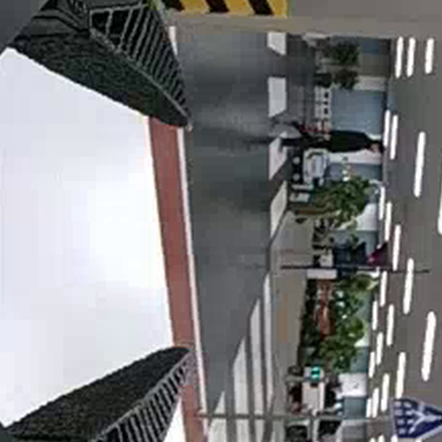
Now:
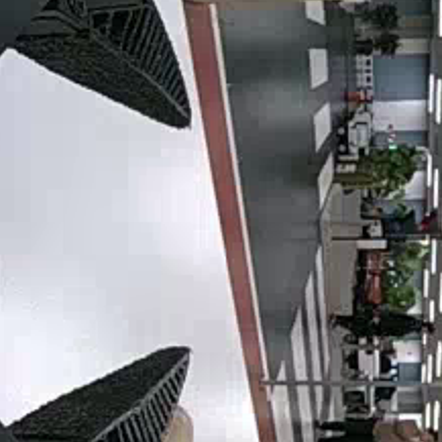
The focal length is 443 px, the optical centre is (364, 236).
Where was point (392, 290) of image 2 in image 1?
[340, 321]
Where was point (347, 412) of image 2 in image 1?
out of view
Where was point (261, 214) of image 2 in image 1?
[209, 239]
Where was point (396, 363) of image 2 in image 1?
[341, 397]
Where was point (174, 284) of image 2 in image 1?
[109, 307]
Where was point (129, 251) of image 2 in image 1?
[63, 271]
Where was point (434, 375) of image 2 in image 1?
[379, 410]
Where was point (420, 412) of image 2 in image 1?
out of view
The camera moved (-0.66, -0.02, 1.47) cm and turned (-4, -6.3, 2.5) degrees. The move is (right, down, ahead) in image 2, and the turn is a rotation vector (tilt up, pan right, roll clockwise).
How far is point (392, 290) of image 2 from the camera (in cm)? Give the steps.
In image 1: (340, 321)
Lens distortion: small
Corrected for the turn = (340, 321) rotated by (4, 6.3, -2.5) degrees = (392, 289)
Disparity in y = 289 - 290 = -1 px, too small to triangulate
Depth ≈ 1223.2 cm
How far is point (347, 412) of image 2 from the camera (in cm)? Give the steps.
In image 1: out of view, so can't triangulate
Depth ≈ 888.3 cm
